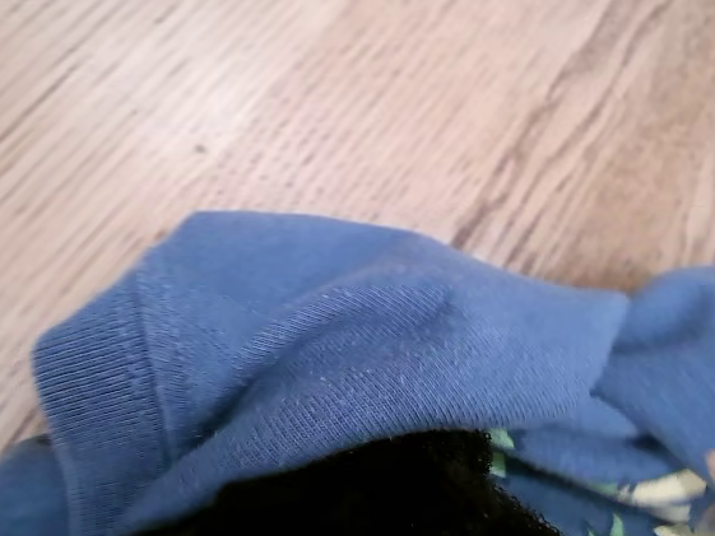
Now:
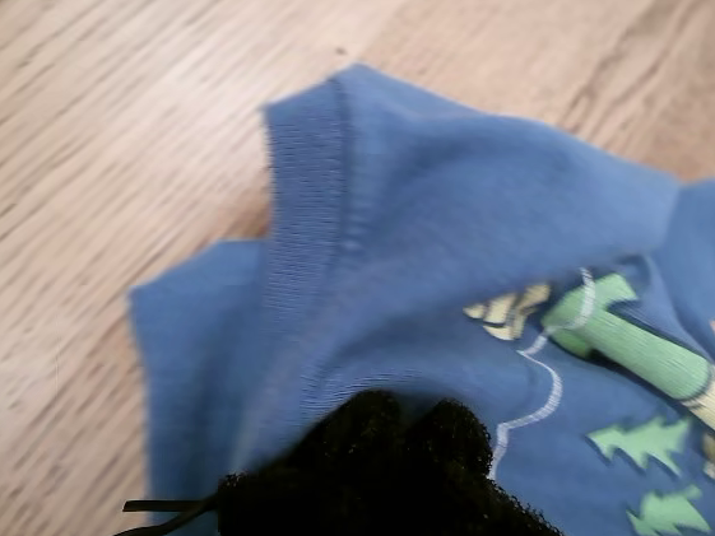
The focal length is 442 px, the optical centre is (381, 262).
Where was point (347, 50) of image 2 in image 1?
[208, 147]
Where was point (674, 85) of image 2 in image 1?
[621, 129]
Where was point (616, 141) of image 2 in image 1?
[552, 207]
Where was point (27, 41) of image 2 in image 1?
out of view
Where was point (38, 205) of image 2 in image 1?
out of view
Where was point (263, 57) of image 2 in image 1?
[96, 172]
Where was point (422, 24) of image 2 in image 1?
[305, 101]
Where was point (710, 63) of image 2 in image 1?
[663, 95]
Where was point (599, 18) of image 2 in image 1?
[527, 62]
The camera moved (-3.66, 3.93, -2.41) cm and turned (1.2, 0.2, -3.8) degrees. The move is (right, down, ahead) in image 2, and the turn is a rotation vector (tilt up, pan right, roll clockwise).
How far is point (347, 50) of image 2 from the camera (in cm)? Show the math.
Match in image 1: (208, 147)
Lens distortion: small
Without the rotation = (208, 147) rotated by (-1.2, -0.2, 3.8) degrees = (215, 145)
Parallax in x = 215 - 347 = -132 px
Pixels from centre = 215 - 381 = -166 px
Depth = (focal length * move right - pixels from centre * move ahead) / parallax = (442 * (-3.66) - (-166) * (-2.41)) / (-132) = (-1617.72 - 400.06) / (-132) = -2017.78 / (-132) = 15.3 cm
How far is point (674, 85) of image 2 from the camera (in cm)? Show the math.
Match in image 1: (621, 129)
Lens distortion: small
Without the rotation = (621, 129) rotated by (-1.2, -0.2, 3.8) degrees = (626, 155)
Parallax in y = 155 - 85 = 70 px
Pixels from centre = 155 - 262 = -107 px
Depth = (focal length * move down - pixels from centre * move ahead) / parallax = (442 * 3.93 - (-107) * (-2.41)) / 70 = (1737.06 - 257.87) / 70 = 1479.19 / 70 = 21.1 cm
